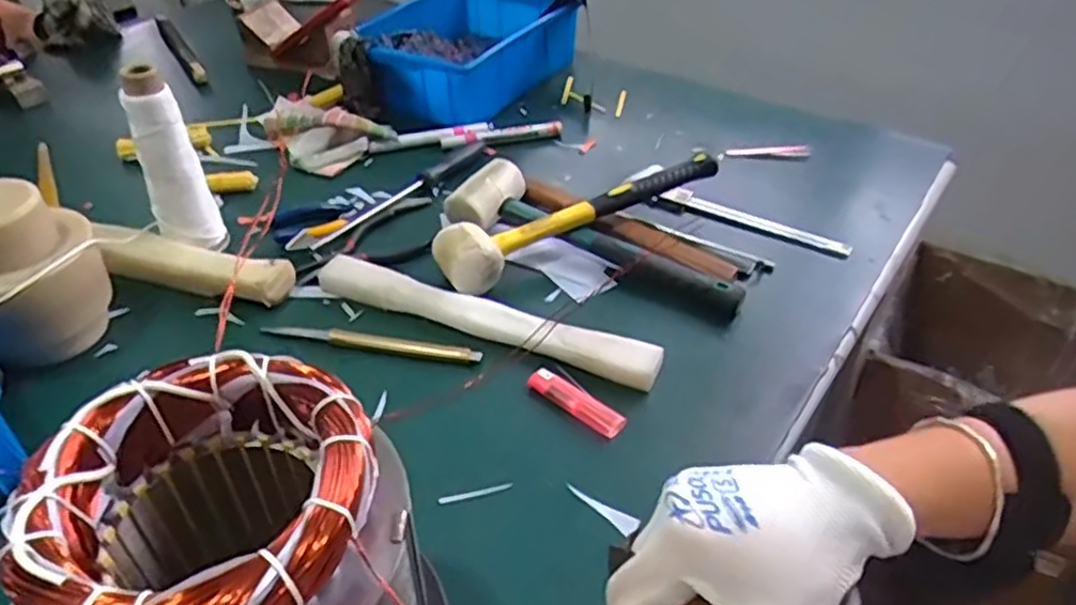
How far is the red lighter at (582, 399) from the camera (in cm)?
53.5
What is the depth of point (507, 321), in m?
0.586
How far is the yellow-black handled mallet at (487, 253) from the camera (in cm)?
67.2
